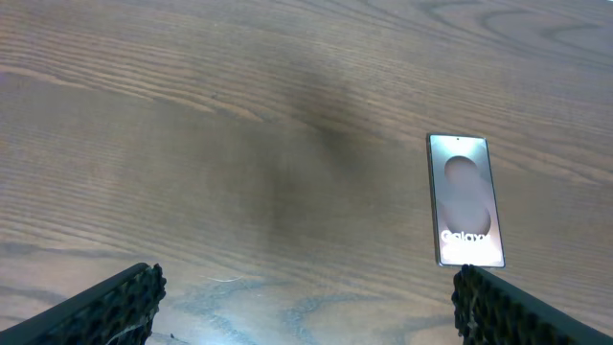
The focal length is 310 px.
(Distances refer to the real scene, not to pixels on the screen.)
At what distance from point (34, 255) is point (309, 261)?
28.8 cm

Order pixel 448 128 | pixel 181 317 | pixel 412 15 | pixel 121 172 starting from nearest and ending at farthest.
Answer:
pixel 181 317, pixel 121 172, pixel 448 128, pixel 412 15

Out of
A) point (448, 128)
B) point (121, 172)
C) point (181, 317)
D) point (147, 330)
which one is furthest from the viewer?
point (448, 128)

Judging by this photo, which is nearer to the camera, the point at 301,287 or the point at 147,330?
the point at 147,330

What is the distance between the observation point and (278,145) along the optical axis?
0.39 m

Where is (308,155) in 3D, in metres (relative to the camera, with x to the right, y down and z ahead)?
(0.000, -0.022, 0.383)

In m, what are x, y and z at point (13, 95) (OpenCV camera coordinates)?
(-0.362, -0.095, 0.378)

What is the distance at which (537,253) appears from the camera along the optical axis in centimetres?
36.6

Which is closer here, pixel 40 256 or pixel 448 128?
pixel 40 256

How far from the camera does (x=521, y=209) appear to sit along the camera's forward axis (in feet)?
1.26

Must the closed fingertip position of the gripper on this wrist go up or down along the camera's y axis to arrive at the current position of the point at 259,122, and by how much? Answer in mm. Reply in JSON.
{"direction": "up", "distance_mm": 98}

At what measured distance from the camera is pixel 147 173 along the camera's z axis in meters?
0.36

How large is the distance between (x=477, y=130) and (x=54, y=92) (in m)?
0.55

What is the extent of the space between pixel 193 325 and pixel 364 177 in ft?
0.81

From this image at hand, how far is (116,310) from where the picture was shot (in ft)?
0.26

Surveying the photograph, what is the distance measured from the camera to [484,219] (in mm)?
373

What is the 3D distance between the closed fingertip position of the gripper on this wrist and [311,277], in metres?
0.25

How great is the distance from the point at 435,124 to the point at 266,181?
9.27 inches

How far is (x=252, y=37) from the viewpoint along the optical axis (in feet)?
1.44

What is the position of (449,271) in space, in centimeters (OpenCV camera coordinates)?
(15.9, 11.1, 35.0)

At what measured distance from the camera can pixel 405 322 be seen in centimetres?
32.8

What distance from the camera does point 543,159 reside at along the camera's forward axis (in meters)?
0.41

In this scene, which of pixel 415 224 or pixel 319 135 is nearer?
pixel 415 224

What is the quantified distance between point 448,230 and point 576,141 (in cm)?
23.9

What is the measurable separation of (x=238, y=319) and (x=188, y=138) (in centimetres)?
21.5

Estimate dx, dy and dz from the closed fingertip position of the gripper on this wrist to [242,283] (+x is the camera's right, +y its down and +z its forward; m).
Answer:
(-0.069, 0.082, 0.233)

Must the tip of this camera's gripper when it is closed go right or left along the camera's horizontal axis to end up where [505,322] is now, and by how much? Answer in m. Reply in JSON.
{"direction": "right", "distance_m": 0.048}
